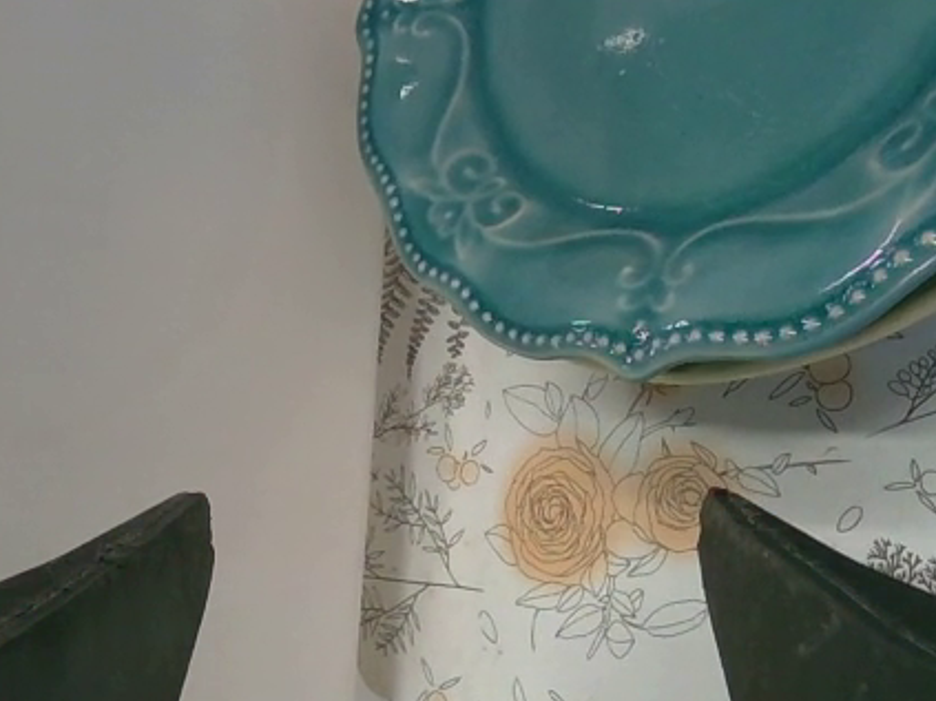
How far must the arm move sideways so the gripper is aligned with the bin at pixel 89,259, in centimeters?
left by 8.7 cm
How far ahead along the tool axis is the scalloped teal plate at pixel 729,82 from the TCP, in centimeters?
8.8 cm
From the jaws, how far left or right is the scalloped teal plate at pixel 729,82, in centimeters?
right by 5.7 cm
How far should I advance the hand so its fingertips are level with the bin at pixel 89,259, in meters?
0.076 m
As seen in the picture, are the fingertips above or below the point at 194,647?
above
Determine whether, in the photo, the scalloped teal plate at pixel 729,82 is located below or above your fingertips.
above
